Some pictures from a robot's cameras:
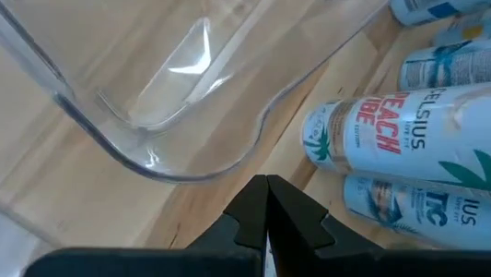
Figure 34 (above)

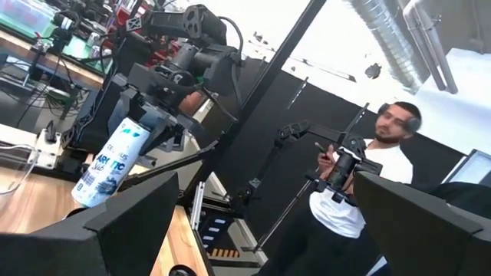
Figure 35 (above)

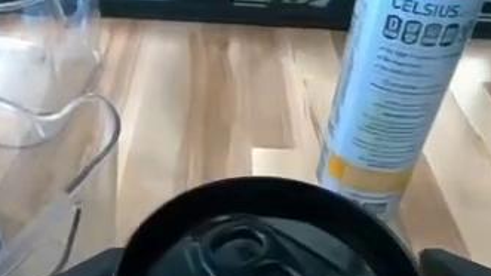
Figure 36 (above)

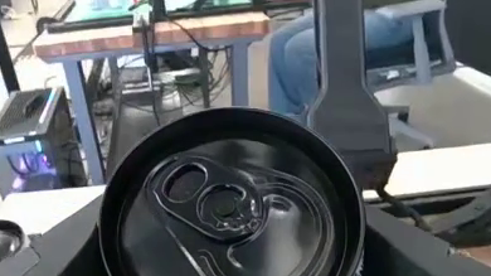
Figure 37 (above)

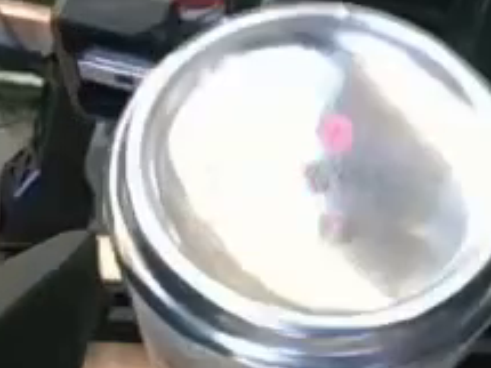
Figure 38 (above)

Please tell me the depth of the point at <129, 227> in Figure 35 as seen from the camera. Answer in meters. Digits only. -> 0.070
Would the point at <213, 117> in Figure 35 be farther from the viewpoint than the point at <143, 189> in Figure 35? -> yes
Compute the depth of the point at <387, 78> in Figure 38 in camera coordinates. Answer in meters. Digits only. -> 0.107
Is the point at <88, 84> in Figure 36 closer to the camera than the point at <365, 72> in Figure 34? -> no
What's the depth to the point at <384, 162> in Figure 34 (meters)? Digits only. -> 0.168
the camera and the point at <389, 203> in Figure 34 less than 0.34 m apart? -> yes
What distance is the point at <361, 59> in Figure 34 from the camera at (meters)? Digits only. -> 0.263
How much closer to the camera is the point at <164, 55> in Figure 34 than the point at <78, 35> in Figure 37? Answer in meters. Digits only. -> 1.069
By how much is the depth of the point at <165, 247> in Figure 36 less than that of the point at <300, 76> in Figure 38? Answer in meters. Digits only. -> 0.022
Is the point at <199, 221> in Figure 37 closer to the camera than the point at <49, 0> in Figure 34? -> yes
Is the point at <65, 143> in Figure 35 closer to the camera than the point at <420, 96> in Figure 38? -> no
